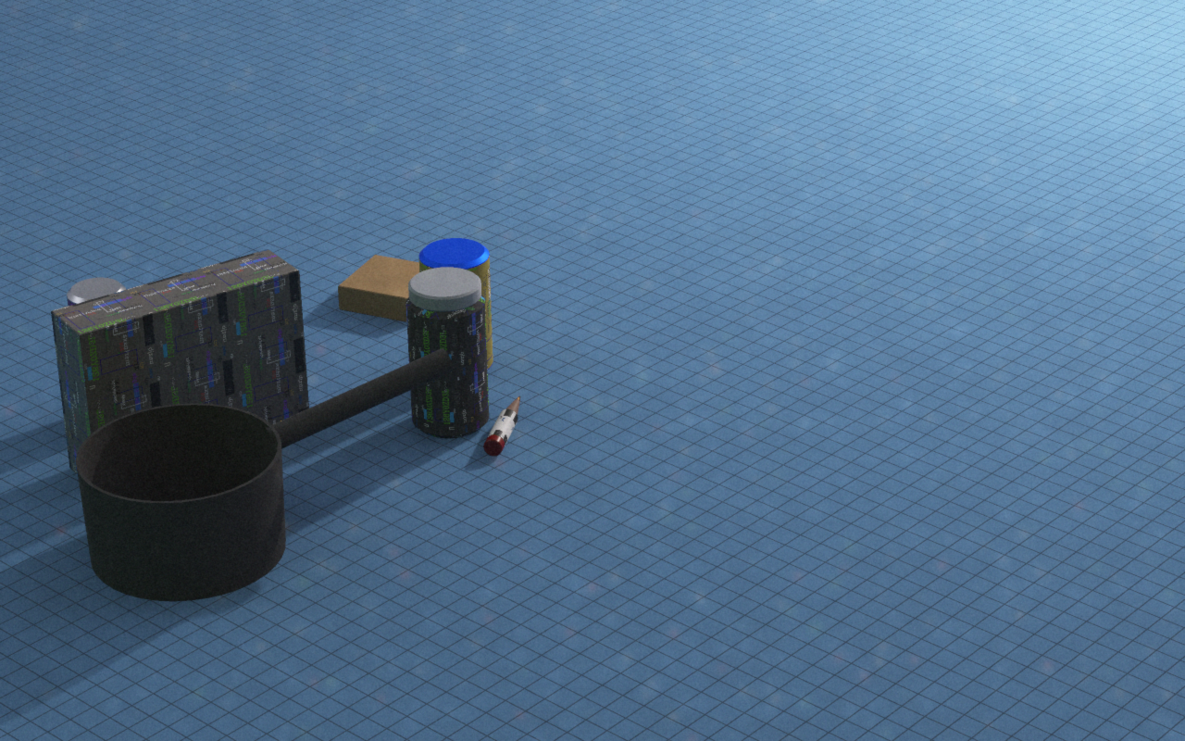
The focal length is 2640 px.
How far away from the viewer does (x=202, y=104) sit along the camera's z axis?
10.317 feet

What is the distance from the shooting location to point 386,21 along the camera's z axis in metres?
3.390

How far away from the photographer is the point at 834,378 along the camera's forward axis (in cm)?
250.1

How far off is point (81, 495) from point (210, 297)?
0.233 metres

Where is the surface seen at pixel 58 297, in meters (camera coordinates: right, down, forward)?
(-0.542, -0.074, 2.679)

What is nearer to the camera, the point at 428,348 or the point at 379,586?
the point at 379,586

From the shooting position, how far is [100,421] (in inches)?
90.43

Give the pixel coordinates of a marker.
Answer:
(502, 429)

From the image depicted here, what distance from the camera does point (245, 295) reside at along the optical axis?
2.336 m

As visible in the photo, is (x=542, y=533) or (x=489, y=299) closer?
(x=542, y=533)

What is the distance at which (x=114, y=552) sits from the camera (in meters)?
2.163

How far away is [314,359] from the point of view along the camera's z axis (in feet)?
8.363

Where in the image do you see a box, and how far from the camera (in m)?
(379, 288), 2.626 m

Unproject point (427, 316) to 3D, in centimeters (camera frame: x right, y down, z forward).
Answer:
(-14.7, -4.8, 234.7)

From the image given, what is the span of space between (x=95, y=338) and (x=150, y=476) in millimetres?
129

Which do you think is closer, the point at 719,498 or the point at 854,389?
the point at 719,498

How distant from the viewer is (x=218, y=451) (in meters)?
2.286

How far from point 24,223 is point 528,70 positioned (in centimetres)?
69.0

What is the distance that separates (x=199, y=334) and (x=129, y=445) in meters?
0.124
